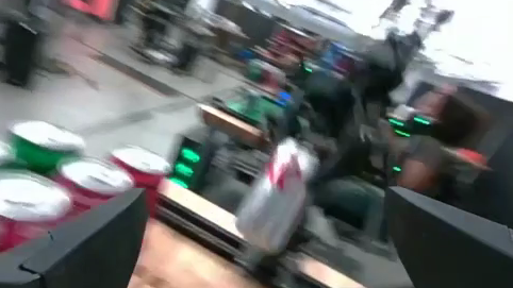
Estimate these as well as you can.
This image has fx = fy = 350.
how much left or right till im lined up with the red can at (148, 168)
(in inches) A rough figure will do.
4 in to the left.
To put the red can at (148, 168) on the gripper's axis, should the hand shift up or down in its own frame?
Down.
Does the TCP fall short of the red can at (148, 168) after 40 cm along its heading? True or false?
False.
